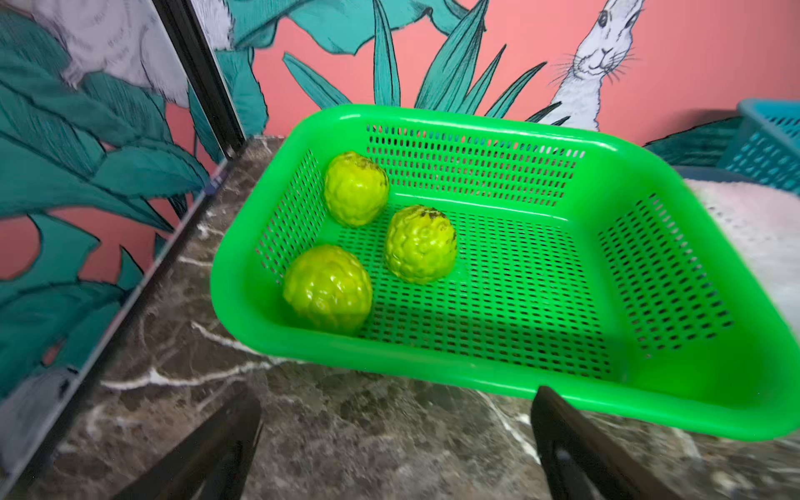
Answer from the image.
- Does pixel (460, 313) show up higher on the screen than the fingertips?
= yes
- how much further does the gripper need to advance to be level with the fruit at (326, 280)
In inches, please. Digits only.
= 4.4
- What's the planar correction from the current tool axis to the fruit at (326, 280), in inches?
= left: 2.0, then down: 1.2
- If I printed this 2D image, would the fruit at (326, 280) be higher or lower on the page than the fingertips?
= higher
